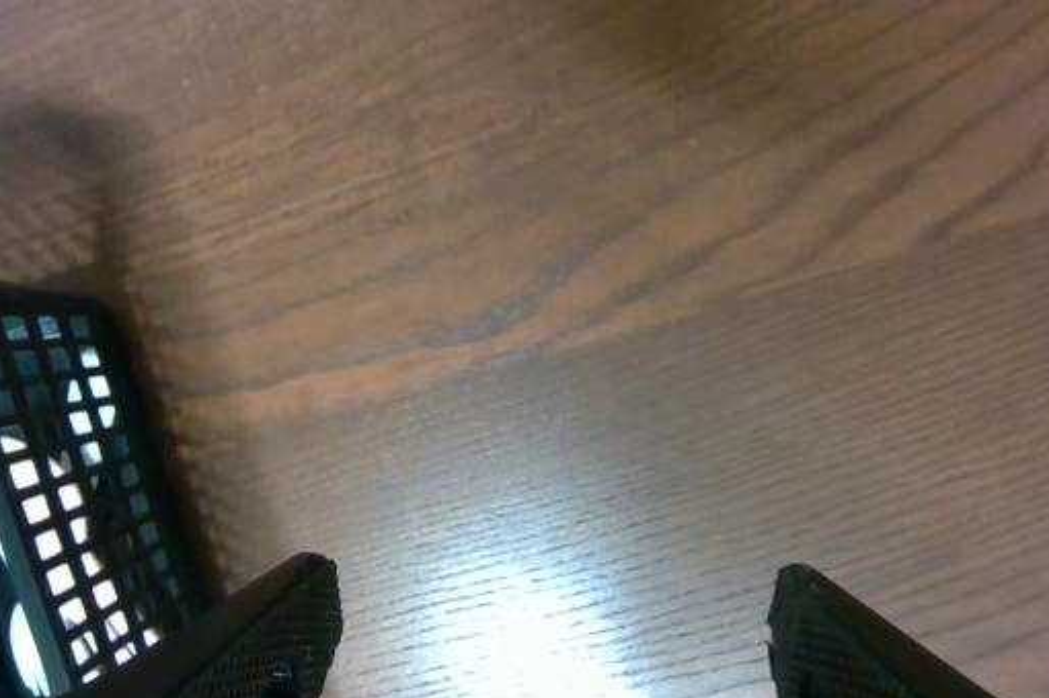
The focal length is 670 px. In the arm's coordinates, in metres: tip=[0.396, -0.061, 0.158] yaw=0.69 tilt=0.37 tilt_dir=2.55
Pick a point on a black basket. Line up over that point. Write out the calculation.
Black basket: at (44, 532)
Spot straight below the gripper: (599, 424)
Gap right in the picture ≈ -0.178 m
Gap up in the picture ≈ -0.030 m
Picture right, in the arm's axes = (cos(yaw), sin(yaw)) = (cos(0.69), sin(0.69)) = (0.771, 0.637)
Picture up, in the arm's axes = (-sin(yaw), cos(yaw)) = (-0.637, 0.771)
Move = gap right × picture right + gap up × picture up = -0.178 × (0.771, 0.637) + (-0.030) × (-0.637, 0.771) = (-0.118, -0.137) m
Target = tip + move = (0.396, -0.061) + (-0.118, -0.137) = (0.278, -0.198) m
Distance to move = √((-0.118)² + (-0.137)²) = 0.181 m
Lined up before the move (within 0.02 m)? 0.181 ≥ 0.02, so no
